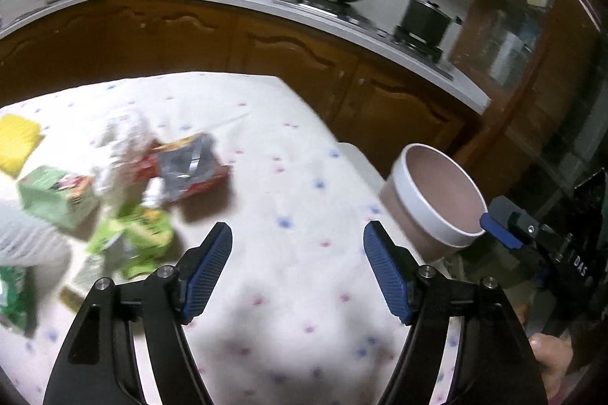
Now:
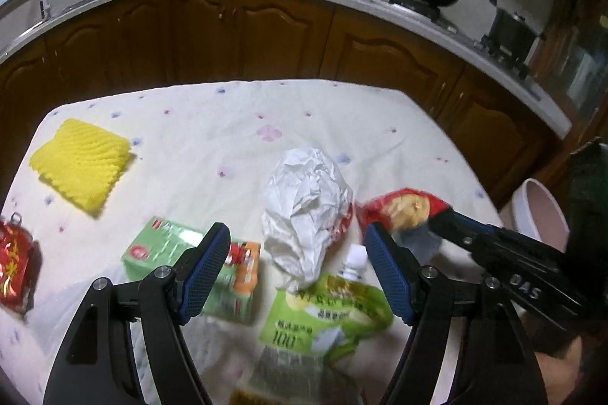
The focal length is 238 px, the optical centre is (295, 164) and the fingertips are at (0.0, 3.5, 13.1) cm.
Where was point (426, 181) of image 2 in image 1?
[263, 143]
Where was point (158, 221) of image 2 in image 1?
[42, 167]
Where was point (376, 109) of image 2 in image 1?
[233, 90]
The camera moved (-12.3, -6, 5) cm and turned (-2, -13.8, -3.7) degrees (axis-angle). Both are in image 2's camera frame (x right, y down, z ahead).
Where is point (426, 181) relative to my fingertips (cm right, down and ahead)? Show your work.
Match in image 1: (263, 143)
Lens distortion: too large to triangulate
Depth by eye ≈ 25.7 cm
Right of the camera ≈ 15.8 cm
Down from the camera ≈ 2.1 cm
Offset = (right, down, depth) − fingertips = (15.8, 2.1, 25.7) − (0.0, 3.5, 13.1) = (15.8, -1.4, 12.6) cm
Between the fingers? no
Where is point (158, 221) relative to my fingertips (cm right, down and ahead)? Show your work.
Match in image 1: (42, 167)
Lens distortion: too large to triangulate
Depth by eye ≈ 14.6 cm
Right of the camera ≈ -9.8 cm
Down from the camera ≈ 4.1 cm
Offset = (right, down, depth) − fingertips = (-9.8, 4.1, 14.6) − (0.0, 3.5, 13.1) = (-9.8, 0.6, 1.5) cm
Between the fingers? no
